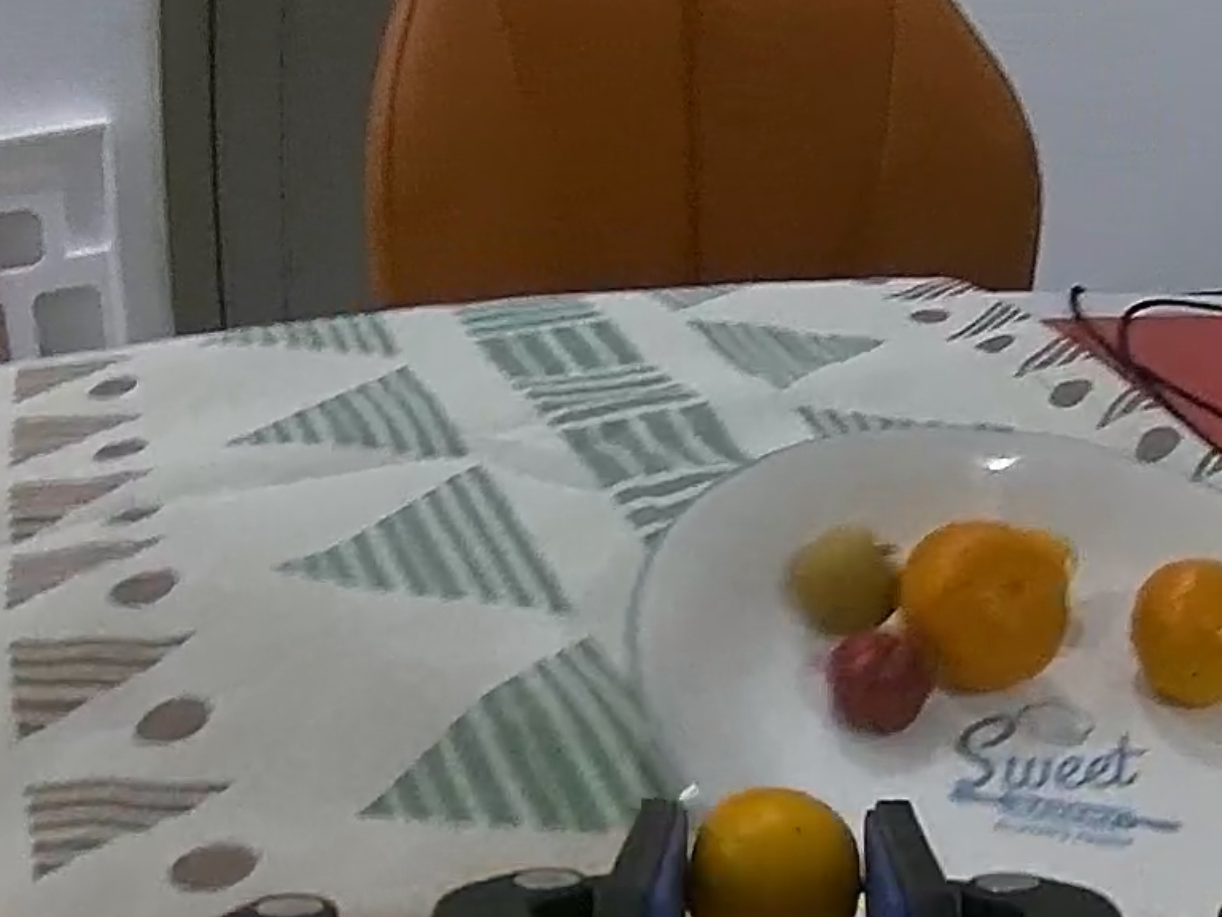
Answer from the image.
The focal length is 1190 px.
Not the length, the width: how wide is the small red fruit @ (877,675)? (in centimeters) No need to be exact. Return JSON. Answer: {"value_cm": 2}
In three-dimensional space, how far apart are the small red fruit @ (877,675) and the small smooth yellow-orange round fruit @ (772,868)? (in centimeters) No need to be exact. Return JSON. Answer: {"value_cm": 14}
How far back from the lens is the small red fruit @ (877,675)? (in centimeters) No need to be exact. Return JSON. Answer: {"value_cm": 27}
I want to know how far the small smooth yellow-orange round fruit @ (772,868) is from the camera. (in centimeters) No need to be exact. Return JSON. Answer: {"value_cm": 13}
